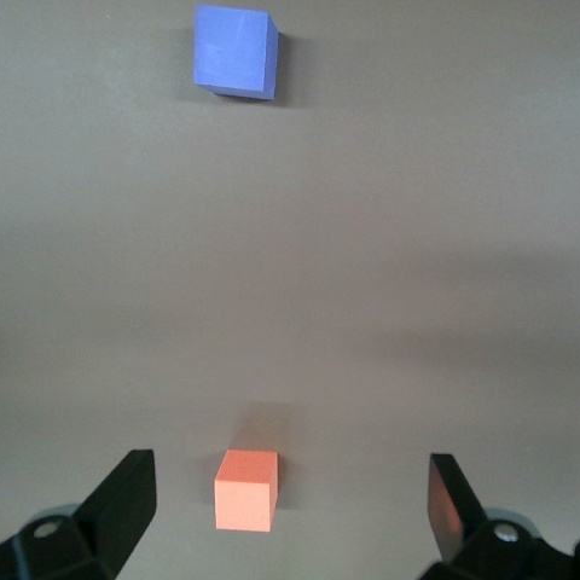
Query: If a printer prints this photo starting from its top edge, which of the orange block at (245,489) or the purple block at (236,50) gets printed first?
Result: the purple block
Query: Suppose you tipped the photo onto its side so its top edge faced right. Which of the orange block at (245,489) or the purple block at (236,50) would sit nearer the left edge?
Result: the orange block
